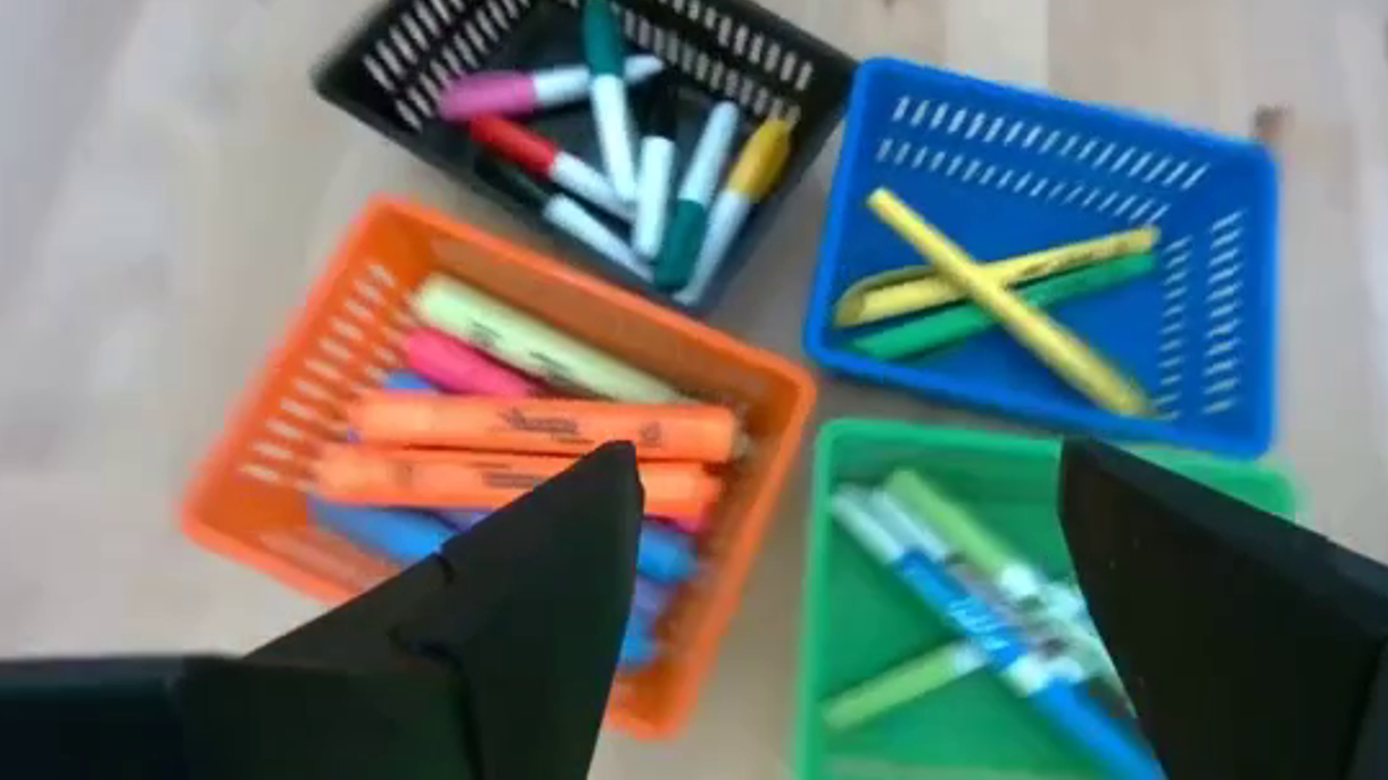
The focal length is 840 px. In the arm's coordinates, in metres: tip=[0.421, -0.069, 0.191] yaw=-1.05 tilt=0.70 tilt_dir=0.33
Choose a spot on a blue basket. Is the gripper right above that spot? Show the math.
Blue basket: at (1031, 171)
Where the gripper would land: (730, 550)
Gap right in the image ~ 0.117 m
Gap up in the image ~ 0.146 m
Image right, in the arm's axes = (cos(yaw), sin(yaw)) = (cos(-1.05), sin(-1.05)) = (0.498, -0.867)
Image up, in the arm's axes = (-sin(yaw), cos(yaw)) = (0.867, 0.498)
Move = gap right * image right + gap up * image up = 0.117 * (0.498, -0.867) + 0.146 * (0.867, 0.498) = (0.185, -0.029) m
Goal = tip + move = (0.421, -0.069) + (0.185, -0.029) = (0.606, -0.098) m
Distance to move = sqrt(0.185**2 + (-0.029)**2) = 0.187 m
Lined up (within 0.02 m)? 0.187 >= 0.02, so no
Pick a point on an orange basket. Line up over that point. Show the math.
Orange basket: at (408, 243)
Where the gripper would land: (730, 550)
Gap right in the image ~ -0.104 m
Gap up in the image ~ 0.096 m
Image right, in the arm's axes = (cos(yaw), sin(yaw)) = (cos(-1.05), sin(-1.05)) = (0.498, -0.867)
Image up, in the arm's axes = (-sin(yaw), cos(yaw)) = (0.867, 0.498)
Move = gap right * image right + gap up * image up = -0.104 * (0.498, -0.867) + 0.096 * (0.867, 0.498) = (0.031, 0.138) m
Goal = tip + move = (0.421, -0.069) + (0.031, 0.138) = (0.452, 0.069) m
Distance to move = sqrt(0.031**2 + 0.138**2) = 0.141 m
Lined up before the move (within 0.02 m)? 0.141 >= 0.02, so no
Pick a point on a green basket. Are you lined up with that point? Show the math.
Green basket: at (961, 737)
Where the gripper would land: (730, 550)
Gap right in the image ~ 0.085 m
Gap up in the image ~ -0.057 m
Image right, in the arm's axes = (cos(yaw), sin(yaw)) = (cos(-1.05), sin(-1.05)) = (0.498, -0.867)
Image up, in the arm's axes = (-sin(yaw), cos(yaw)) = (0.867, 0.498)
Move = gap right * image right + gap up * image up = 0.085 * (0.498, -0.867) + (-0.057) * (0.867, 0.498) = (-0.007, -0.102) m
Goal = tip + move = (0.421, -0.069) + (-0.007, -0.102) = (0.414, -0.171) m
Distance to move = sqrt((-0.007)**2 + (-0.102)**2) = 0.102 m
Lined up (within 0.02 m)? 0.102 >= 0.02, so no
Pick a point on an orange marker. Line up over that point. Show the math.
Orange marker: at (493, 423)
Where the gripper would land: (730, 550)
Gap right in the image ~ -0.073 m
Gap up in the image ~ 0.040 m
Image right, in the arm's axes = (cos(yaw), sin(yaw)) = (cos(-1.05), sin(-1.05)) = (0.498, -0.867)
Image up, in the arm's axes = (-sin(yaw), cos(yaw)) = (0.867, 0.498)
Move = gap right * image right + gap up * image up = -0.073 * (0.498, -0.867) + 0.040 * (0.867, 0.498) = (-0.002, 0.083) m
Goal = tip + move = (0.421, -0.069) + (-0.002, 0.083) = (0.419, 0.014) m
Distance to move = sqrt((-0.002)**2 + 0.083**2) = 0.083 m
Lined up before the move (within 0.02 m)? 0.083 >= 0.02, so no
